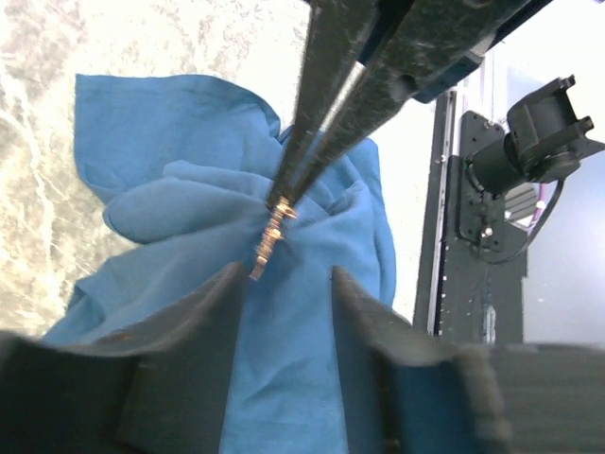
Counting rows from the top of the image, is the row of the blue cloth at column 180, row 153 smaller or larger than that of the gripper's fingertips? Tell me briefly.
The row number is smaller for the blue cloth at column 180, row 153.
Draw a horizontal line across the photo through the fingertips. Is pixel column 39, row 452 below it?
Yes.
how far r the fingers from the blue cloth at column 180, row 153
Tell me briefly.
The fingertips are 24.6 cm from the blue cloth.
